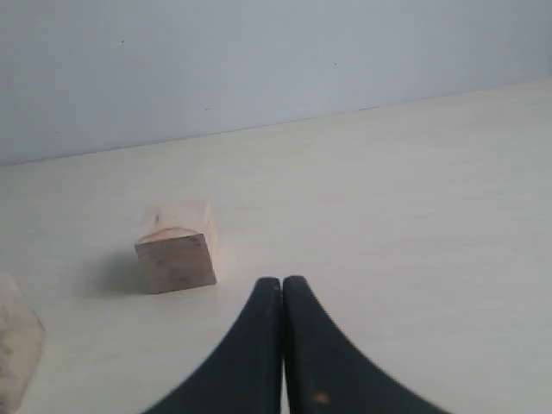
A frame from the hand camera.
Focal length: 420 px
- How far do the fingertips need to slide left or right to match up with the smallest cube at 175,250?
- About 8.3 cm to the left, I think.
- What is the projected distance from the fingertips to the smallest cube at 175,250 along the approach direction?
- 22.1 cm forward.
